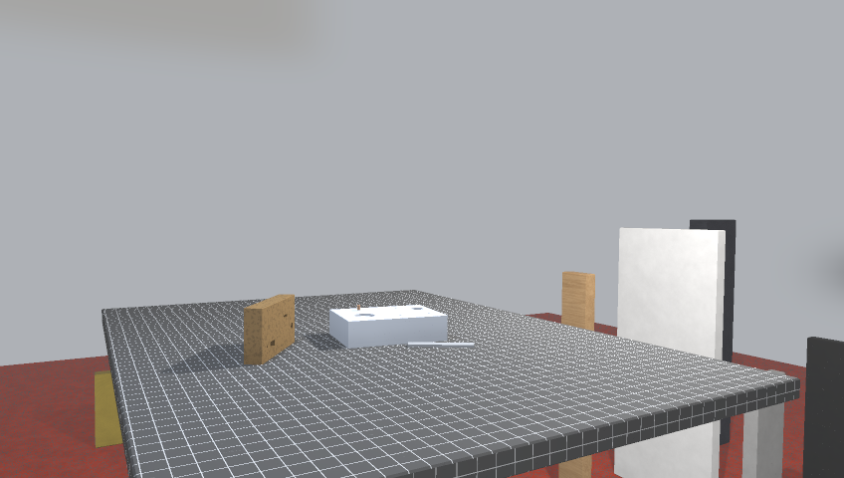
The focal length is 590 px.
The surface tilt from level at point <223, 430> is 0 deg.
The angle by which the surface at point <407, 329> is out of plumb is 0 deg.
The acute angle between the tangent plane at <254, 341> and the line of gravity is 0 deg.
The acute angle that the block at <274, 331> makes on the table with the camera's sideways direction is 85 deg.
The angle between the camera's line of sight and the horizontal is 2 deg.
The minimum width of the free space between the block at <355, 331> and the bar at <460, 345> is 7 mm.
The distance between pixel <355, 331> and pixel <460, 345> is 180 mm.
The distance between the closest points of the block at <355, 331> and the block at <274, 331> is 75 mm.
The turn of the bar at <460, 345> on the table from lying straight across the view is 1 deg.
